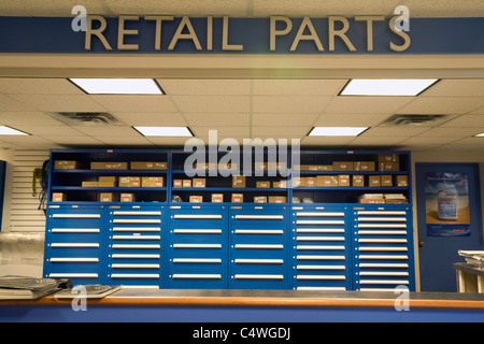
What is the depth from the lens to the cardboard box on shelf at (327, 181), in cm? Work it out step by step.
Edges: (316, 181), (338, 181)
True size parallel to the image plane ~ 30.3 cm
Size in the image = 338 - 316 = 22 px
Focal length ~ 330 px
Distance from the camera = focal length * true size / size in the image = 330 * 30.3 / 22 = 454.5 cm
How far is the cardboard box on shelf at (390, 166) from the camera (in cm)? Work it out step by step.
Edges: (378, 166), (399, 166)
True size parallel to the image plane ~ 31.1 cm
Size in the image = 399 - 378 = 21 px
Distance from the camera = focal length * true size / size in the image = 330 * 31.1 / 21 = 488.7 cm
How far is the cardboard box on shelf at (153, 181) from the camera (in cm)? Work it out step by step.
Edges: (140, 181), (163, 181)
True size parallel to the image plane ~ 32.7 cm
Size in the image = 163 - 140 = 23 px
Distance from the camera = focal length * true size / size in the image = 330 * 32.7 / 23 = 469.2 cm
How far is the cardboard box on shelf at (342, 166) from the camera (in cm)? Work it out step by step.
Edges: (332, 166), (353, 166)
True size parallel to the image plane ~ 30.1 cm
Size in the image = 353 - 332 = 21 px
Distance from the camera = focal length * true size / size in the image = 330 * 30.1 / 21 = 473.0 cm
